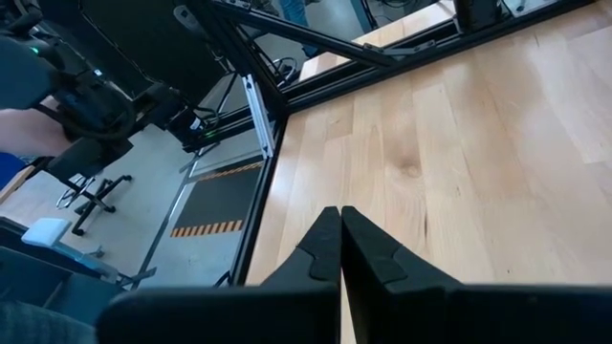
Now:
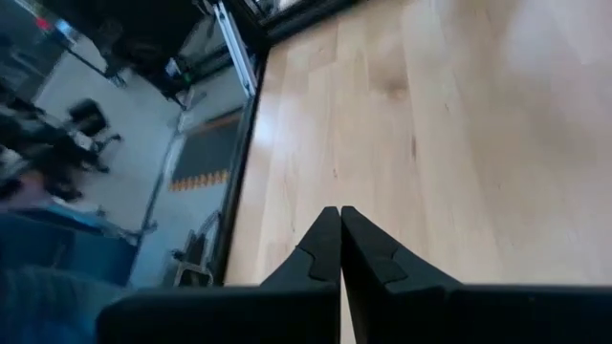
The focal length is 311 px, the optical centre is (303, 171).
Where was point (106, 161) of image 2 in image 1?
[113, 200]
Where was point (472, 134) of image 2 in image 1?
[483, 218]
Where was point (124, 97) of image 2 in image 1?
[141, 141]
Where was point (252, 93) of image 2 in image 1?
[270, 155]
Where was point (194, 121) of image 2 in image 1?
[205, 167]
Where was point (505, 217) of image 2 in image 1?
hidden
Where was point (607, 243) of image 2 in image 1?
out of view
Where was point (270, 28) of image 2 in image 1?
[291, 97]
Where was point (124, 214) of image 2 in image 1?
[124, 258]
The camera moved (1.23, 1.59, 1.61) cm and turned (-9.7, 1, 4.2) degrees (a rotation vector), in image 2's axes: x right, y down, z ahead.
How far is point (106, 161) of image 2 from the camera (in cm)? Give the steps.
Same point in image 1: (113, 200)
Lens distortion: small
Without the rotation = (113, 200) rotated by (9.7, -1, -4.2) degrees = (107, 161)
Parallax in x = 107 - 106 = 1 px, too small to triangulate
Depth by eye ≈ 272.9 cm
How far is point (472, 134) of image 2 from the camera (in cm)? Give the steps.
Same point in image 1: (483, 218)
Lens distortion: small
Without the rotation = (483, 218) rotated by (9.7, -1, -4.2) degrees = (475, 152)
Parallax in y = 152 - 134 = 18 px
Pixels from centre = 152 - 171 = -19 px
Depth = (focal length * move down - pixels from centre * move ahead) / parallax = (311 * 1.59 - (-19) * 1.61) / 18 = (494.49 - (-30.59)) / 18 = 525.08 / 18 = 29.2 cm
